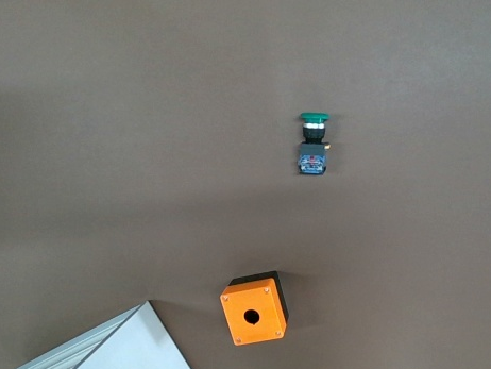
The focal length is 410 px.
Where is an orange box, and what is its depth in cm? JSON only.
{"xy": [253, 303], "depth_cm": 55.4}
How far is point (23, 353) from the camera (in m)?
0.69
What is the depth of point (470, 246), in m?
0.57
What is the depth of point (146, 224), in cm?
60.7
